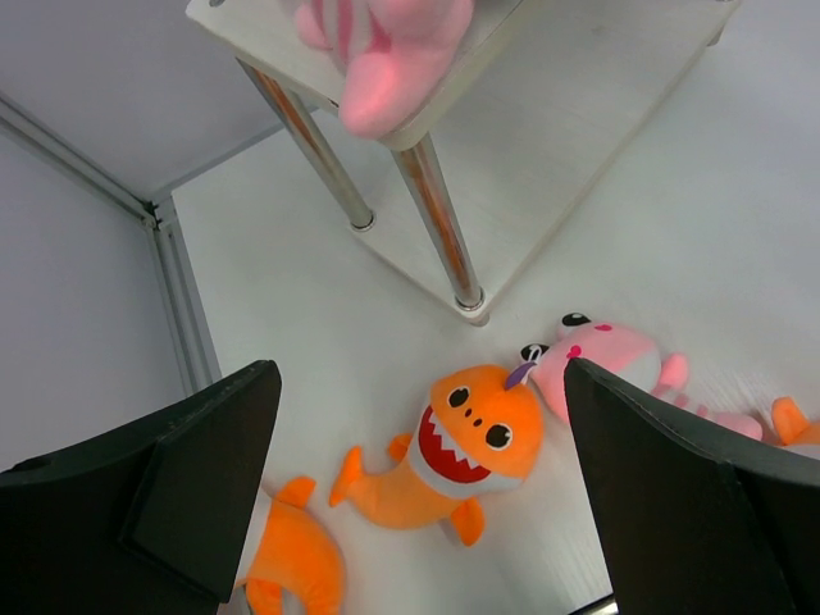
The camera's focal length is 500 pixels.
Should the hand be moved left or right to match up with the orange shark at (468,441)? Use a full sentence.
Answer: The orange shark at (468,441) lies to the gripper's right.
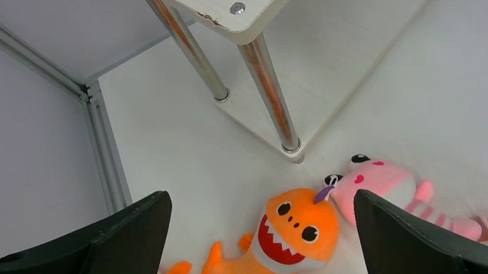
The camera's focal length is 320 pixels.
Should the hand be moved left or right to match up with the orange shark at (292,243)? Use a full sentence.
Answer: The orange shark at (292,243) lies to the gripper's right.
